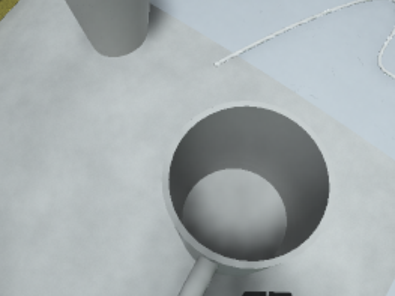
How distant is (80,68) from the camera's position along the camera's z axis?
0.943ft

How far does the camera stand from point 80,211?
0.793 ft

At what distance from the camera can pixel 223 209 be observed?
236mm

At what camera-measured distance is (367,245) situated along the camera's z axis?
0.226 metres

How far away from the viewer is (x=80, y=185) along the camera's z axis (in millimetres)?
249

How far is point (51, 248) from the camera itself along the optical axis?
0.232 metres

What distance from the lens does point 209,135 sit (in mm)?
186

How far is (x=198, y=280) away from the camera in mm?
145

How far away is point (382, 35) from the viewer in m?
0.304
